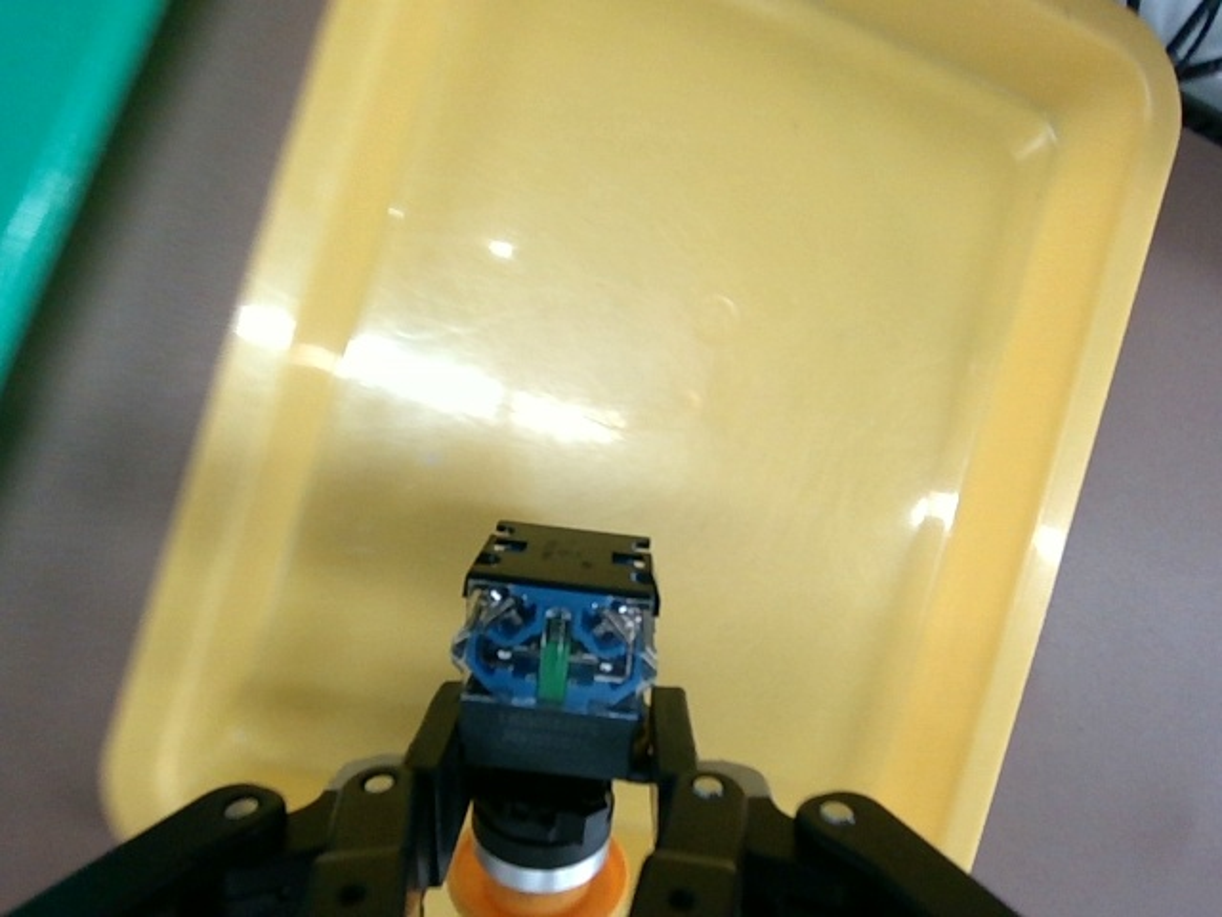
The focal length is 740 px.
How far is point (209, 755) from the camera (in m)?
0.21
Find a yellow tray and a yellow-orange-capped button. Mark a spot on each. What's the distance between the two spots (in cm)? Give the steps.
Yellow tray: at (631, 285), depth ≈ 24.0 cm
Yellow-orange-capped button: at (558, 696), depth ≈ 13.4 cm
Offset in the image plane ≈ 10.1 cm
Depth offset = 24.0 − 13.4 = 10.6 cm
Total distance = √(offset in the image plane² + depth offset²) = √(10.1² + 10.6²) = 14.6 cm
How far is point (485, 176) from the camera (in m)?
0.23
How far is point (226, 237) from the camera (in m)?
0.21
